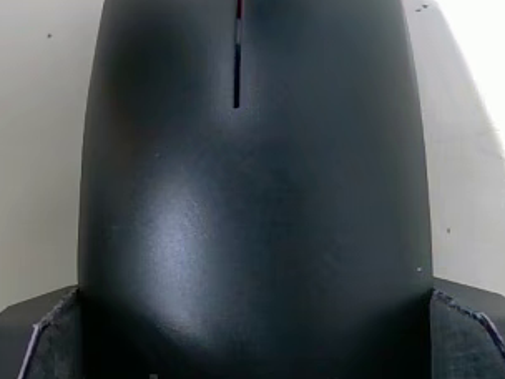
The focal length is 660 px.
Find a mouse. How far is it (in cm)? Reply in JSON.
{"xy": [256, 236], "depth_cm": 8.6}
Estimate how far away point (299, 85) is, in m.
0.093
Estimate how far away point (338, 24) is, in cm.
9.8
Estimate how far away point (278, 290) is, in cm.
8.4
